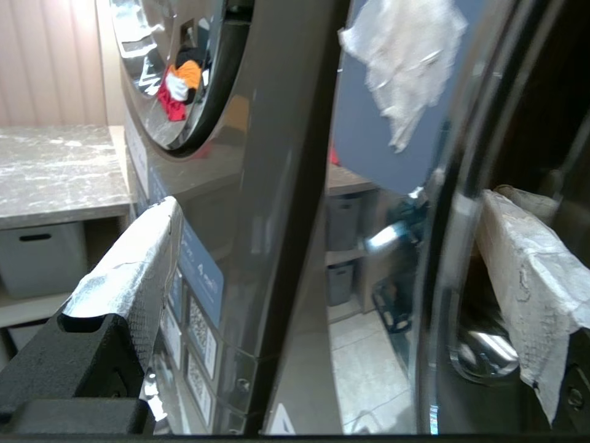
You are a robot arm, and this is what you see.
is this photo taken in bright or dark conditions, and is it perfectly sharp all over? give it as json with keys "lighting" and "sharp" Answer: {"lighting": "bright", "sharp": false}
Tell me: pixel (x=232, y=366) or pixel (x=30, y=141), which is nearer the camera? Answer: pixel (x=232, y=366)
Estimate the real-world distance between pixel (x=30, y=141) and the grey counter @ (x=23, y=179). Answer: 24.2 cm
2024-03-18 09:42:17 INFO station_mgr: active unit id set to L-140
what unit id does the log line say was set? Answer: the active unit id was set to L-140.
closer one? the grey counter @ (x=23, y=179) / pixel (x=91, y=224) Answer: the grey counter @ (x=23, y=179)
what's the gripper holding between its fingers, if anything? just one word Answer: nothing
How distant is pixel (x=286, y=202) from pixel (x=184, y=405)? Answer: 58.7 cm
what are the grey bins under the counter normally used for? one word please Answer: storage
